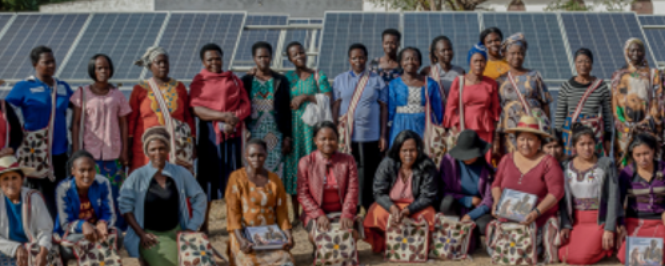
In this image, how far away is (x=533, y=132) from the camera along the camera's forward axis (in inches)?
244

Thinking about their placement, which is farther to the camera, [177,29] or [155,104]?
[177,29]

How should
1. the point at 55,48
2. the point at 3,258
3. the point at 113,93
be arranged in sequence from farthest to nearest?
the point at 55,48 → the point at 113,93 → the point at 3,258

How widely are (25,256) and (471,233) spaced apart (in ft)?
9.92

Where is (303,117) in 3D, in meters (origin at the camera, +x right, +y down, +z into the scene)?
(-0.23, -0.13, 7.04)

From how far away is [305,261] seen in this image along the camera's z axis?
21.0 feet

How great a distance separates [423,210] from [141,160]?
2.25 meters

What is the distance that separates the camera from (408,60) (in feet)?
22.2

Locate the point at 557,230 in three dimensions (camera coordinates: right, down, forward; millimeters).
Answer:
(1619, 704, 6140)

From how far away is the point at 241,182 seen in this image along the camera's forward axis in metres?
6.19

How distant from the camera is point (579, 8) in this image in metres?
27.7

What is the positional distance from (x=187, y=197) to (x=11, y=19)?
561cm

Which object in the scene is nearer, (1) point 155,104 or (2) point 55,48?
(1) point 155,104

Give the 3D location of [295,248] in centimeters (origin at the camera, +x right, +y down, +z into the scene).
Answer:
(-29, 91, 694)

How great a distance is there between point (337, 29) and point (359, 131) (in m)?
2.83

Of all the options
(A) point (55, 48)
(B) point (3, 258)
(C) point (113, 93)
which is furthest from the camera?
(A) point (55, 48)

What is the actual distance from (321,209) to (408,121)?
40.9 inches

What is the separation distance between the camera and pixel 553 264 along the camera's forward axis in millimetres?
6132

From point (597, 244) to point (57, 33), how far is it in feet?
22.4

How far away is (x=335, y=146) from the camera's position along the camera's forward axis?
640cm

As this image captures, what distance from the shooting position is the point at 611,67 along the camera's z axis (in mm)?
8819

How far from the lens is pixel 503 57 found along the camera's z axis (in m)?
7.32

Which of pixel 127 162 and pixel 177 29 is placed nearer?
pixel 127 162
